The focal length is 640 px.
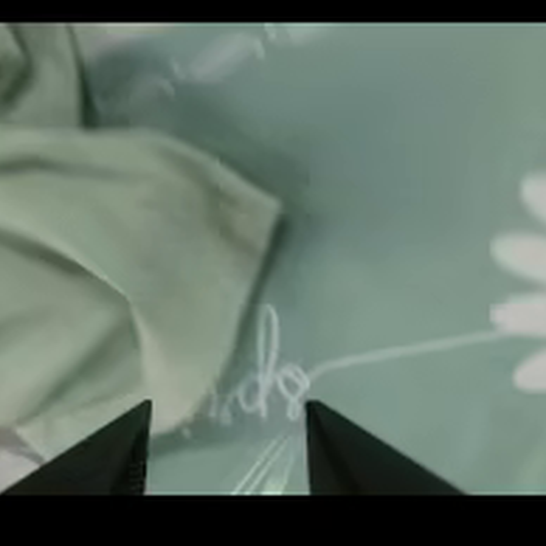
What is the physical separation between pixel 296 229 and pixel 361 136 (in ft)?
0.13

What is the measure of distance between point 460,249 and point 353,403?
2.69 inches

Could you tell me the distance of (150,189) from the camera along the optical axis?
0.23m

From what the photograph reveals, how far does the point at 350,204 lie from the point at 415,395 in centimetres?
7.0

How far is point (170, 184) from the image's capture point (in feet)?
0.75

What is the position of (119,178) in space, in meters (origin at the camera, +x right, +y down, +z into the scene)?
(-0.055, -0.034, 0.230)

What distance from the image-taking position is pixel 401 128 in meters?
0.21

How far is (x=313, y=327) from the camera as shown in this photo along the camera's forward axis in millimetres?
237

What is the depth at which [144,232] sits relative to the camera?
233 millimetres

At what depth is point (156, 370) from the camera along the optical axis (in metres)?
0.25

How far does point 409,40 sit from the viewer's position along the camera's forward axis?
0.20m

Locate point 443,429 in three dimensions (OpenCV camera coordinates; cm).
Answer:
(5.8, 5.4, 22.5)

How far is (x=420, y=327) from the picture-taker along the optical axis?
0.726ft

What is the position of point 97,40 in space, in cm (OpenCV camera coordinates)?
(-6.6, -8.7, 23.9)

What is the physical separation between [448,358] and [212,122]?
116 millimetres

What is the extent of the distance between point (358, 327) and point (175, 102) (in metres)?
0.10

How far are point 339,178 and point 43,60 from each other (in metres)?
0.12

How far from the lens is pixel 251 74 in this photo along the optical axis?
22.4cm
